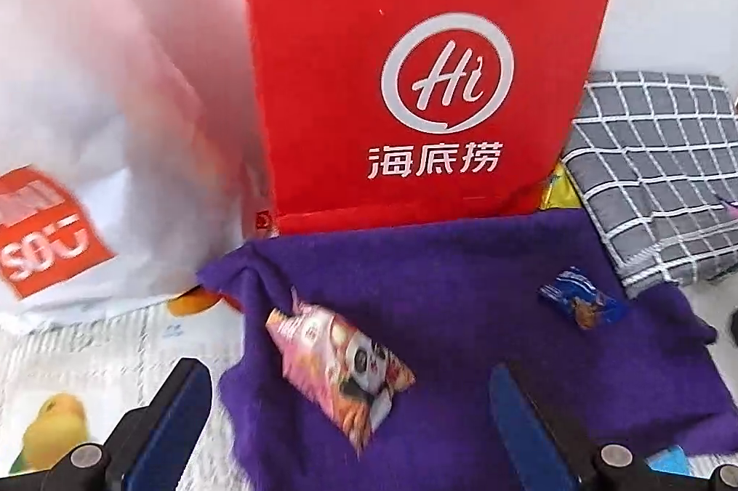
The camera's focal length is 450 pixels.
(1) Before I go further, how long is the pink panda cracker packet at (331, 361)? (in inches) Spell it out.
Solution: Three inches.
(2) Compute the depth of the white Miniso bag at (41, 161) in camera coordinates. (in inches) Spell it out.
Solution: Seven inches.
(3) I want to know how far the pink panda cracker packet at (331, 361) is from the camera. (in inches) Spell it out.
Solution: Nine inches.
